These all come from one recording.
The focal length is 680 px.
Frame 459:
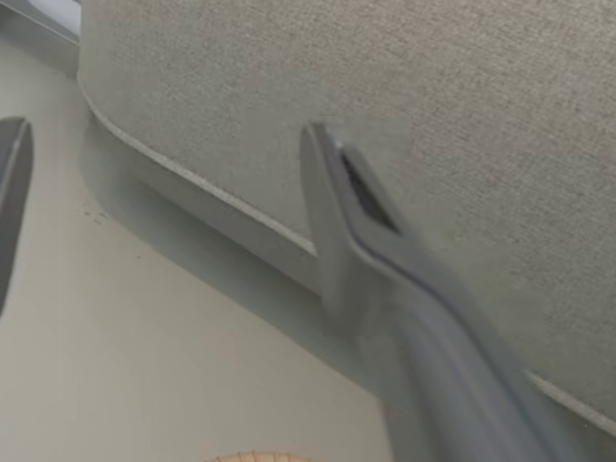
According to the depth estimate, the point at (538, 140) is 335 millimeters from the camera.
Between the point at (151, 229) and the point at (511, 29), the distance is 321 millimeters.
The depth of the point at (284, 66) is 364 millimeters.
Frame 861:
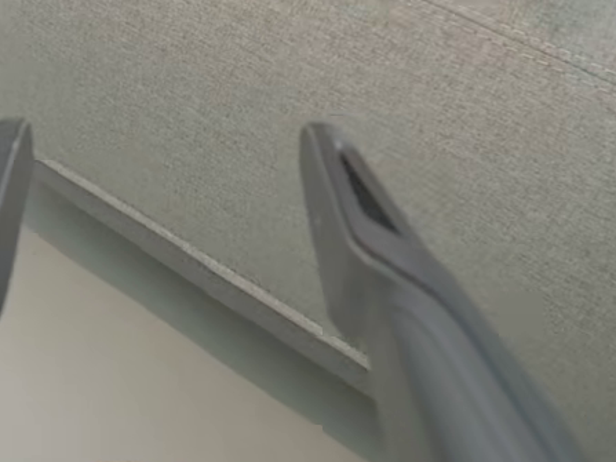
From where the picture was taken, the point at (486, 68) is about 315 millimeters away.
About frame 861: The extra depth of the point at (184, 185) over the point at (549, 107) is 83 millimeters.
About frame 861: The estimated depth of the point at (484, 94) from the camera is 317 millimeters.
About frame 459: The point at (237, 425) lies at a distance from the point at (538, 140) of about 250 millimeters.
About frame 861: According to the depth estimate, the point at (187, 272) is 458 millimeters from the camera.
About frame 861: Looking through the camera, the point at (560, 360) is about 359 millimeters away.
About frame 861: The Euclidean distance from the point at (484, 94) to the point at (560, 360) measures 130 millimeters.
